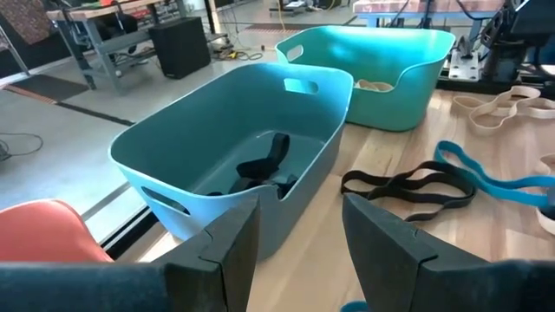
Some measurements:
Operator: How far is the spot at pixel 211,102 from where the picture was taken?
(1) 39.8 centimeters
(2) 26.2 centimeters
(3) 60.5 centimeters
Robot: 1
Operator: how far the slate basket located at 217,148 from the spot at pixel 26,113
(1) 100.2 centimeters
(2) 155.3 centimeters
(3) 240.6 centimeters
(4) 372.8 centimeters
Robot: 4
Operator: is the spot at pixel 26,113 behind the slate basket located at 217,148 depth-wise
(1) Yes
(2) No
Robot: 1
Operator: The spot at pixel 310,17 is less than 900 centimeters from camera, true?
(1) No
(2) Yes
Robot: 2
